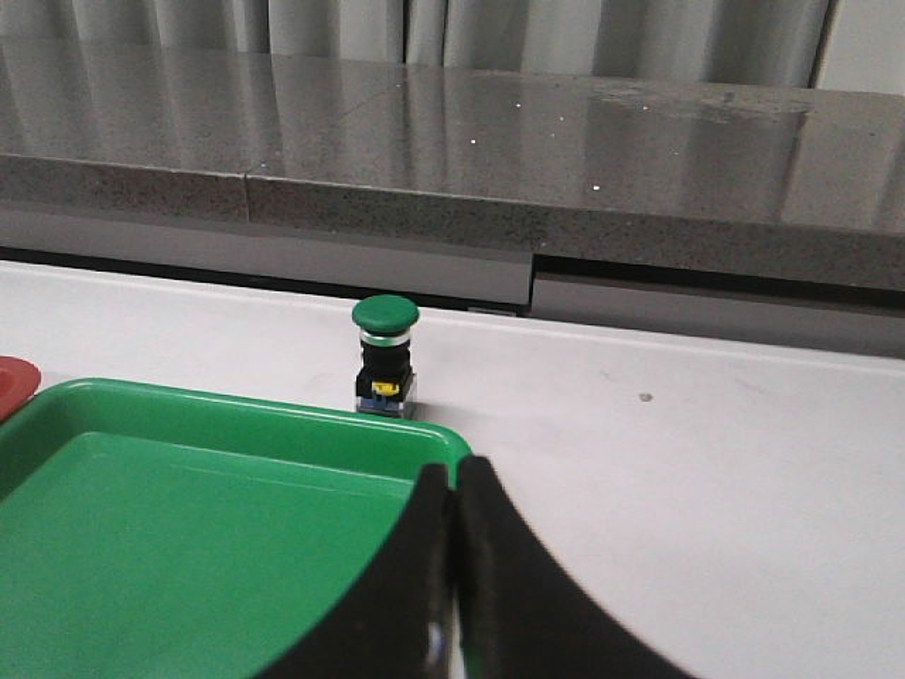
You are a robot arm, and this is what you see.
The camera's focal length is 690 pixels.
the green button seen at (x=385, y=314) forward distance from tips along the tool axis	27.0 centimetres
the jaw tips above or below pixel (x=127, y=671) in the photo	above
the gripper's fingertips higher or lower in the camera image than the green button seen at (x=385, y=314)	lower
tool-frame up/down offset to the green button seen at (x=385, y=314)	6.2 centimetres down
